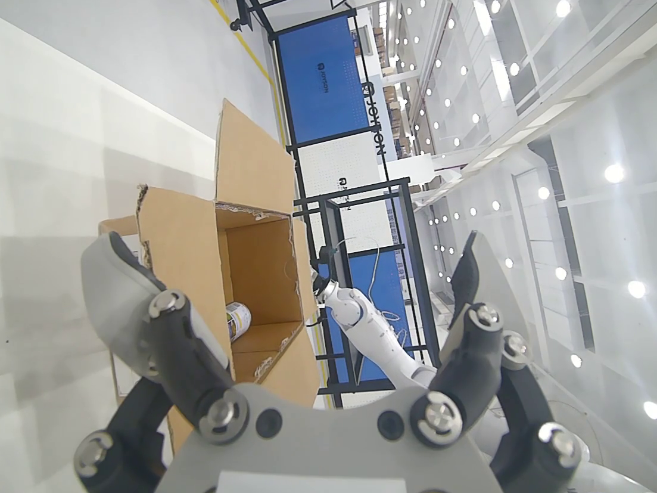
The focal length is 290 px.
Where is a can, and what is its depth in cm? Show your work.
Position in the image: (237, 315)
Endpoints: (238, 302), (240, 336)
Size in the image = √((240 − 238)² + (336 − 302)²) = 34 px
Real size ≈ 5.9 cm
Depth = focal length × real size / size in the image = 290 × 5.9 / 34 = 50.3 cm
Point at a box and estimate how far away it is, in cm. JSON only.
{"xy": [240, 247], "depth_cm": 62.6}
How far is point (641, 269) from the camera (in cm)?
324.5
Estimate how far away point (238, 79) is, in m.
2.459
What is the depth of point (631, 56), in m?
3.079
